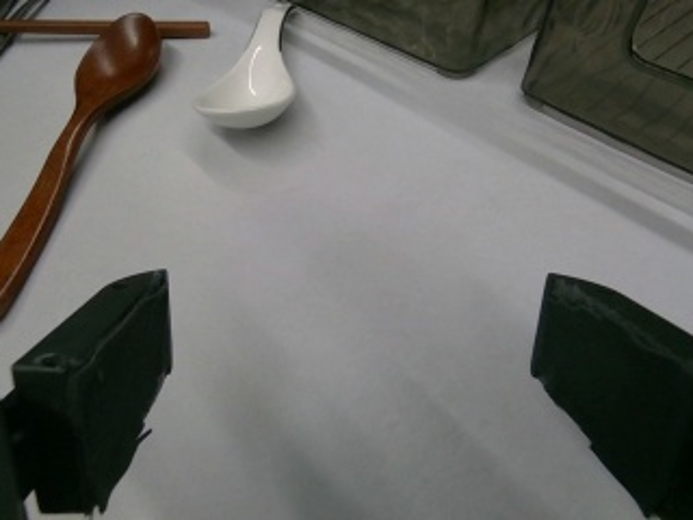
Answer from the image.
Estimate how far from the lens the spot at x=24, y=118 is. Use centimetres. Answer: 22.0
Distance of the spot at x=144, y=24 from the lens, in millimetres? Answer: 232
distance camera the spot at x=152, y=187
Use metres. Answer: 0.184
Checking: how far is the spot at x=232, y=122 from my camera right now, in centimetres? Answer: 18.4
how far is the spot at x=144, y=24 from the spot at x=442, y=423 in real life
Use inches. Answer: 9.2
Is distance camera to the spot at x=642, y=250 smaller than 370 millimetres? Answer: Yes.
